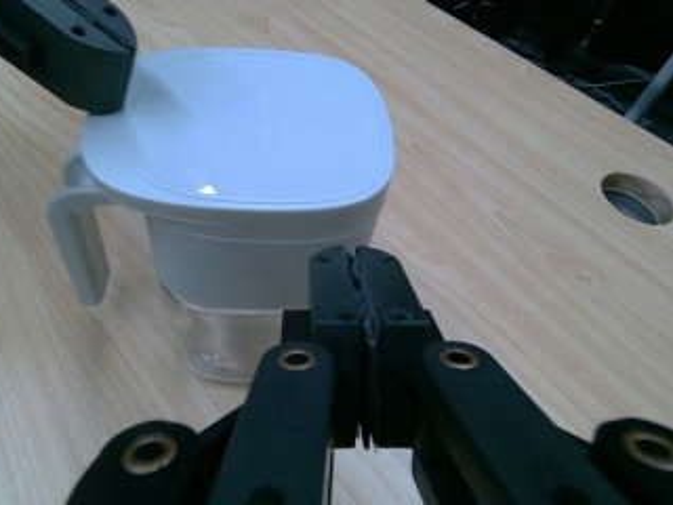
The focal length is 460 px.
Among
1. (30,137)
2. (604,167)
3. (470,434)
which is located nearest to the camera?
(470,434)

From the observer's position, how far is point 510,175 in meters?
0.314

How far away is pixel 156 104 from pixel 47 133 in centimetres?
19.6

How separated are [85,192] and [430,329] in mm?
110

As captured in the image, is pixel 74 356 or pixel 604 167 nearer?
pixel 74 356

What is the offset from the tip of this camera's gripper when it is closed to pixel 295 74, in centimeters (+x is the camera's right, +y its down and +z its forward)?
(-1.6, -6.4, 3.4)

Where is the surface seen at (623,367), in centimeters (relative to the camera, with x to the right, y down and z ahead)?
(14.5, 5.8, 23.7)

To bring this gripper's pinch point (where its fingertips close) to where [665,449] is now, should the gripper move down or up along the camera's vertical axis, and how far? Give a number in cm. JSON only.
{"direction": "down", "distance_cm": 1.7}

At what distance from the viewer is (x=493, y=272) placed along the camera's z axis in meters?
0.261

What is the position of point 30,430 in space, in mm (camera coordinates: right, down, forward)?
(-120, 70, 172)

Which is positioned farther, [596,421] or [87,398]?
[596,421]

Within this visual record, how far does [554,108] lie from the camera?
0.376 metres

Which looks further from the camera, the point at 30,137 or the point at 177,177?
the point at 30,137

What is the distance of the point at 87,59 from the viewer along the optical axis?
0.353 feet

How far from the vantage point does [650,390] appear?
23.2cm

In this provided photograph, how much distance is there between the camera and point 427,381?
0.067 metres

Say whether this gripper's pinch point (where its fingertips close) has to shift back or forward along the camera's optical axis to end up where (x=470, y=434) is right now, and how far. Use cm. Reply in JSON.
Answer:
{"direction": "back", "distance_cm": 5.7}

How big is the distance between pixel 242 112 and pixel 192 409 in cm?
12.9

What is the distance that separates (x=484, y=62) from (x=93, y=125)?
0.371 meters

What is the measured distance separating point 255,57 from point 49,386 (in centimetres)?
15.5

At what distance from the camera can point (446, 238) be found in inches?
10.65

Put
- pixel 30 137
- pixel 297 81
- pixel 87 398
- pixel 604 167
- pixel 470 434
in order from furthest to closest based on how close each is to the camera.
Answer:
1. pixel 604 167
2. pixel 30 137
3. pixel 87 398
4. pixel 297 81
5. pixel 470 434

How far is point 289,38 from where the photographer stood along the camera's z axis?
37.9 cm

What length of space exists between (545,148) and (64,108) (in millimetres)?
335

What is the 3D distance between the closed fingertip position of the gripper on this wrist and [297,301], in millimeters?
26

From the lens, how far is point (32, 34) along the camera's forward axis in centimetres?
10.5

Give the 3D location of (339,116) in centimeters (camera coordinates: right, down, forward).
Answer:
(0.1, -3.7, 12.4)
